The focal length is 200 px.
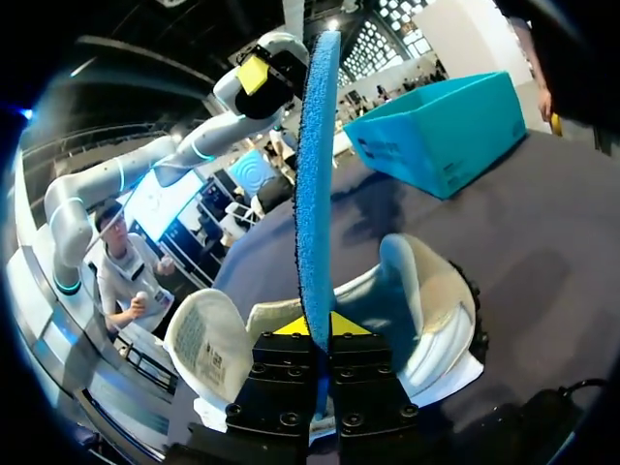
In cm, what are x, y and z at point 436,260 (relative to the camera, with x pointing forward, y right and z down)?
(9.0, 5.6, 1.1)

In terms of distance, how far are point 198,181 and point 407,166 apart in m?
1.957

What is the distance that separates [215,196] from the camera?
4260mm

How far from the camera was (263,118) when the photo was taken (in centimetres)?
25.8

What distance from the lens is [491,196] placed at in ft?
0.669

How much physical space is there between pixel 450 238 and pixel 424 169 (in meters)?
0.117

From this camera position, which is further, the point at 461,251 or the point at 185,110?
the point at 185,110

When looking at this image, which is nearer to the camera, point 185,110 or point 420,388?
point 420,388

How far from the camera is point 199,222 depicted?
10.158ft

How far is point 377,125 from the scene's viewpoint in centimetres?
30.6

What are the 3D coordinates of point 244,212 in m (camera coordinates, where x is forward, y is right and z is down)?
(3.917, -1.607, -0.524)

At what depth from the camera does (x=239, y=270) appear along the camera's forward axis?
0.560m

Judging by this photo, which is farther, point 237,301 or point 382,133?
point 237,301

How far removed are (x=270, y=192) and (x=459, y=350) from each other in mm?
1580

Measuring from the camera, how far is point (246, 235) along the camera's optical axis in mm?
848

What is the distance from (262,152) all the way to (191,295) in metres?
3.371

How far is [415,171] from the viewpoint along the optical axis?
0.299 meters
